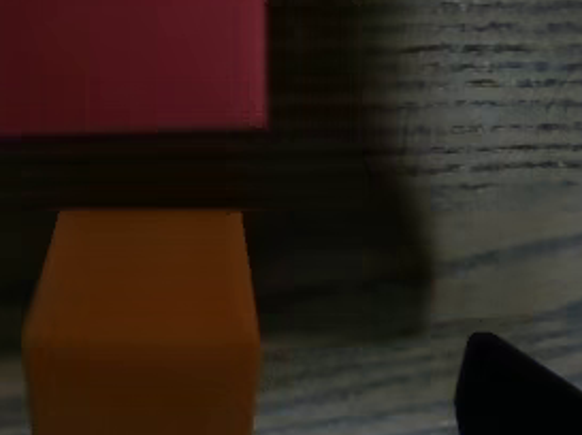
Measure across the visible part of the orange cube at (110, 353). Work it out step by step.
Physical size ≈ 2.4 cm
Endpoints: (24, 356), (259, 350)
Apparent size = √((259 − 24)² + (356 − 350)²) = 235 px
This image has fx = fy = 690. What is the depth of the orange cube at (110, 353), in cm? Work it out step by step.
Depth = focal length × physical size / apparent size = 690 × 2.4 / 235 = 7.0 cm
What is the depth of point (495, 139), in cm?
9.5
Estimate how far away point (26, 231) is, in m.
0.10
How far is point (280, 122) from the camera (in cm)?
9.2
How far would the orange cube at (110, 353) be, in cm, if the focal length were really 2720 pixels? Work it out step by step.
Depth = focal length × physical size / apparent size = 2720 × 2.4 / 235 = 27.8 cm
